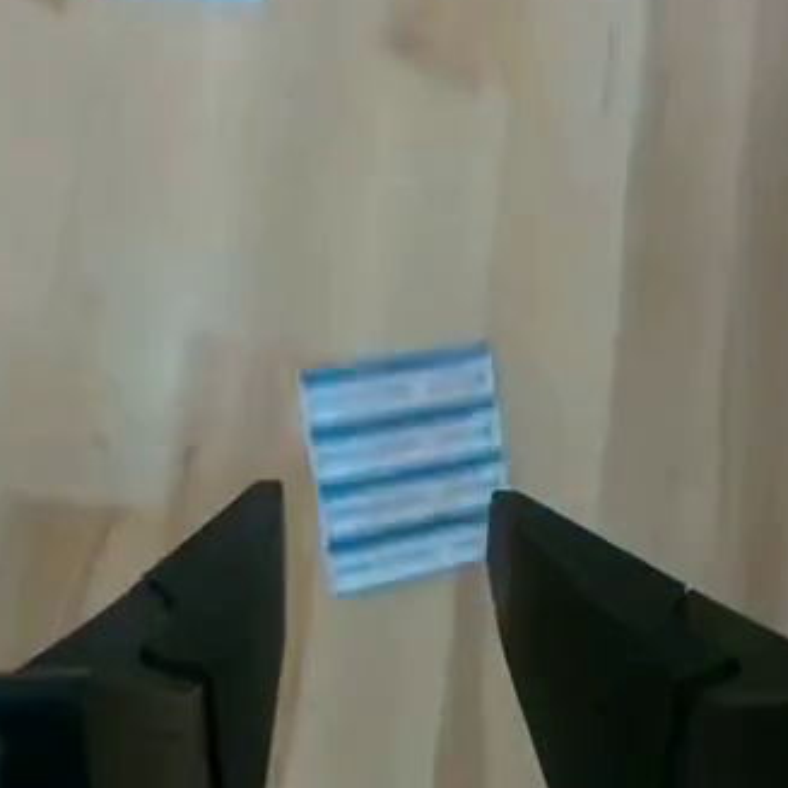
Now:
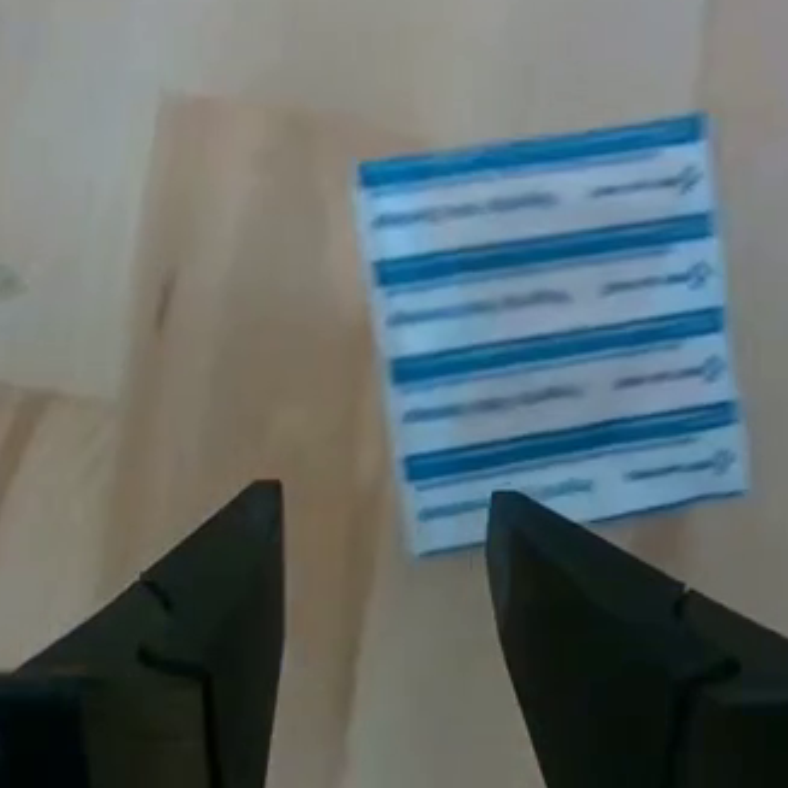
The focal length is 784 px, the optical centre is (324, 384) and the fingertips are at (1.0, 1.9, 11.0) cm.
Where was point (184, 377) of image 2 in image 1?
[201, 497]
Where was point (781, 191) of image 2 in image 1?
[531, 381]
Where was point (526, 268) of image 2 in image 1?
[395, 427]
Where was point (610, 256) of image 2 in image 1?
[441, 419]
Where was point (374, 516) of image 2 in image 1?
[311, 573]
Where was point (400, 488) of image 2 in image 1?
[324, 556]
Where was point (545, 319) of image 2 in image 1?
[406, 456]
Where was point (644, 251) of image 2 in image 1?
[459, 416]
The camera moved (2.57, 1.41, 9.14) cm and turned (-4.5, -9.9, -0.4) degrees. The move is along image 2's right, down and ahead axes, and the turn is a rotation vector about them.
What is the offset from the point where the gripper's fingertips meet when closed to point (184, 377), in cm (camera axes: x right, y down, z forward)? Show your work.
In image 1: (201, 497)
Lens distortion: small
With the camera's turn undone = (201, 497) rotated by (4.5, 9.9, 0.4) degrees = (337, 433)
Shift in x = 337 - 184 = 153 px
Pixels from centre = 337 - 324 = 13 px
Depth = (focal length × move right - pixels from centre × move ahead) / shift = (784 × 2.57 - 13 × 9.14) / 153 = (2014.88 - 118.82) / 153 = 1896.06 / 153 = 12.4 cm
Right of the camera = (x - centre x) × depth / focal length = (184 - 324) × 12.4 / 784 = -2.2 cm
Down from the camera = (y - centre y) × depth / focal length = (377 - 384) × 12.4 / 784 = -0.1 cm
From the fingertips = (right, down, depth) - fingertips = (-2.2, -0.1, 12.4) - (1.0, 1.9, 11.0) = (-3.2, -2.0, 1.4) cm
If I closed now, would that point be between the fingertips? no
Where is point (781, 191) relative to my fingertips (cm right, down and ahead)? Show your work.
In image 1: (531, 381)
Lens distortion: small
With the camera's turn undone = (531, 381) rotated by (4.5, 9.9, 0.4) degrees = (686, 319)
Shift in y = 319 - 191 = 128 px
Pixels from centre = 319 - 384 = -65 px
Depth = (focal length × move down - pixels from centre × move ahead) / shift = (784 × 1.41 - (-65) × 9.14) / 128 = (1105.44 - (-594.1)) / 128 = 1699.54 / 128 = 13.3 cm
Right of the camera = (x - centre x) × depth / focal length = (781 - 324) × 13.3 / 784 = 7.8 cm
Down from the camera = (y - centre y) × depth / focal length = (191 - 384) × 13.3 / 784 = -3.3 cm
From the fingertips = (right, down, depth) - fingertips = (7.8, -3.3, 13.3) - (1.0, 1.9, 11.0) = (6.8, -5.2, 2.3) cm
If I closed now, would that point be between the fingertips? no
